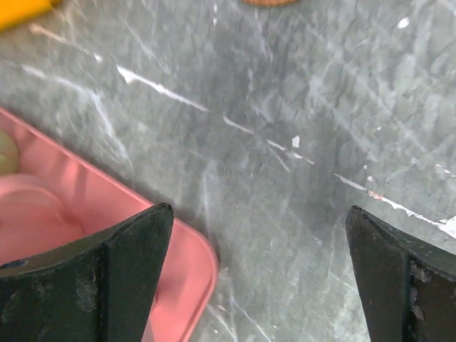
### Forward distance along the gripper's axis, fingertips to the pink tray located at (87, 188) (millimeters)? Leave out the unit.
81

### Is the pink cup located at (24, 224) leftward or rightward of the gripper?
left

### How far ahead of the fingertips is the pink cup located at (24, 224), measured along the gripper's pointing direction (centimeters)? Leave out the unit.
2.9

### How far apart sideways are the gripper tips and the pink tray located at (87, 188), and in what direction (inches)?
left: 6.3

